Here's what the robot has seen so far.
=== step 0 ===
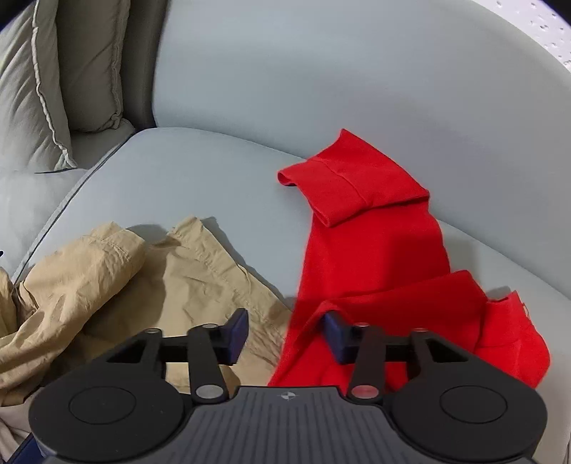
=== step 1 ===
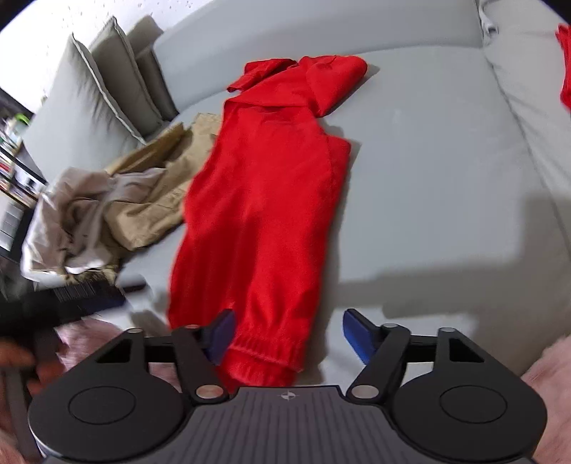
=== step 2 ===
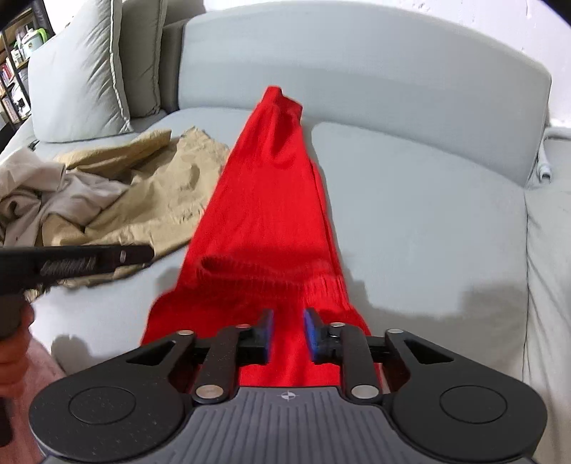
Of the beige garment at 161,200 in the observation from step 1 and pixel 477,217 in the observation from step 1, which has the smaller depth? pixel 477,217 in the observation from step 1
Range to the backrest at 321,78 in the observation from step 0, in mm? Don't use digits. two hundred forty-six millimetres
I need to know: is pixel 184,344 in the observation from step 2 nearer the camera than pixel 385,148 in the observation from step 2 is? yes
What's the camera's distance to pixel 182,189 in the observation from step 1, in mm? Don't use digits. three hundred seventy-four millimetres
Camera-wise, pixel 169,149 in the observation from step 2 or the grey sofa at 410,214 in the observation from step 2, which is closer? the grey sofa at 410,214 in the observation from step 2
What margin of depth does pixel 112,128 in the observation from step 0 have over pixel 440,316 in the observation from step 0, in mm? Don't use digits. one hundred fifty millimetres
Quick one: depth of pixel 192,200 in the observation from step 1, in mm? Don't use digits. three hundred twenty-one millimetres
